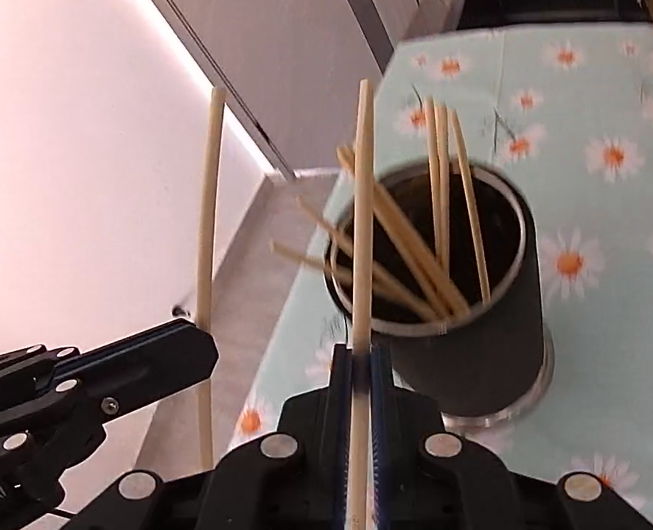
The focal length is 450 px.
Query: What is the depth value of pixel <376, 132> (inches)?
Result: 21.0 inches
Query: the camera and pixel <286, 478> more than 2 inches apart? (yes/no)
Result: yes
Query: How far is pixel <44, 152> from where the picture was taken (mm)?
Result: 1149 millimeters
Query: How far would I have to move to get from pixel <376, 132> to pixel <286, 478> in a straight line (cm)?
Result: 50.3 centimeters
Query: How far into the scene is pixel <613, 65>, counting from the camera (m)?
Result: 0.428 meters
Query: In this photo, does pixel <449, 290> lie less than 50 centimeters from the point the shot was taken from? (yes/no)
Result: yes
